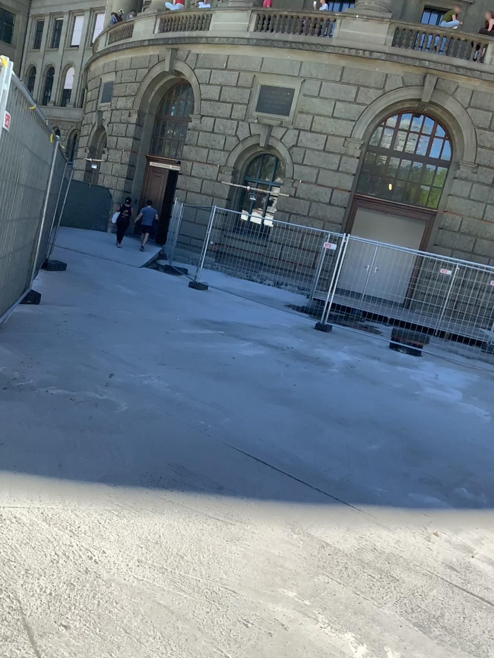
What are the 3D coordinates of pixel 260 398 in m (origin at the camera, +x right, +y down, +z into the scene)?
(0.11, 0.64, 4.98)

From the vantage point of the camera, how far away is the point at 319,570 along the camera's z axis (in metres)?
2.47

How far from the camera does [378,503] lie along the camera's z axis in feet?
11.0

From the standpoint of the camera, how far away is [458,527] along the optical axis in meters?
3.26

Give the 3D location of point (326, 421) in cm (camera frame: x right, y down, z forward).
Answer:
(68, 82, 478)

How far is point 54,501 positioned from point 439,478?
2771 mm

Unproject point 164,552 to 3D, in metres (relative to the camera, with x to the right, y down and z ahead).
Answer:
(-0.35, 0.95, 2.32)

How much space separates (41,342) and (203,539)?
3.02m

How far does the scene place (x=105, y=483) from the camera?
109 inches

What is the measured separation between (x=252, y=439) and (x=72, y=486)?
1.53 meters

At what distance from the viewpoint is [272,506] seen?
297 centimetres

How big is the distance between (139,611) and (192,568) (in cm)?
36

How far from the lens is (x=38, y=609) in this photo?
72.2 inches

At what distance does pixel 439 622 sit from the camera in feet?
7.60

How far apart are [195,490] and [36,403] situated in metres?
1.31

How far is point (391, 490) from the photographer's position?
3578 millimetres

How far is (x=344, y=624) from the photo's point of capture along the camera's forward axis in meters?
2.16
